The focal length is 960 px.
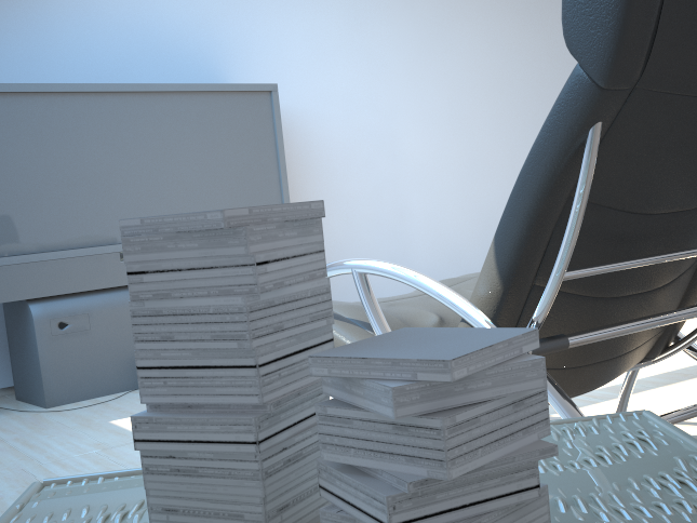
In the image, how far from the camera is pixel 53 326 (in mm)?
4377

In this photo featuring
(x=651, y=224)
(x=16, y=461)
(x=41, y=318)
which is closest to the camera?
(x=651, y=224)

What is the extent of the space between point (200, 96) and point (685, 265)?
11.0 feet

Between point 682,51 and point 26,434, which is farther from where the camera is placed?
point 26,434

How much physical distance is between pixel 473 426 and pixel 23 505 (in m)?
0.58

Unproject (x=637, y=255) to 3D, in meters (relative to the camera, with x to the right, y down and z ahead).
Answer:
(0.55, -0.01, 1.82)

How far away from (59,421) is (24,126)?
133cm

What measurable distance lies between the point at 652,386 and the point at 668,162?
6.65 feet

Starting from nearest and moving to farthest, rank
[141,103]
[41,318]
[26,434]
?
1. [26,434]
2. [41,318]
3. [141,103]

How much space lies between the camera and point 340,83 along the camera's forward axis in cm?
585

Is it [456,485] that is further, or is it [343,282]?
[343,282]

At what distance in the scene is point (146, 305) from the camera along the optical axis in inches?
33.4

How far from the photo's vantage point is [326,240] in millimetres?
5798

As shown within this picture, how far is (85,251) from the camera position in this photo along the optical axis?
4508 millimetres

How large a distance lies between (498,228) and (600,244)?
0.66 ft

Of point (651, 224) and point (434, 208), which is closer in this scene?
point (651, 224)

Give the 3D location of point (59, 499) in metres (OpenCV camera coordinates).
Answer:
(-0.31, 0.25, 1.03)

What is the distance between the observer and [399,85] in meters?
6.08

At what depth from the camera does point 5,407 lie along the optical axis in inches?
176

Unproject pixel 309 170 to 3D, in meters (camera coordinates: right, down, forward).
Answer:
(-0.23, -0.54, 5.73)

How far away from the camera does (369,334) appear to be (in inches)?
87.2

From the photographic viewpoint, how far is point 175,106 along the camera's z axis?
4.81 metres

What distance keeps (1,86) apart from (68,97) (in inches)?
11.9
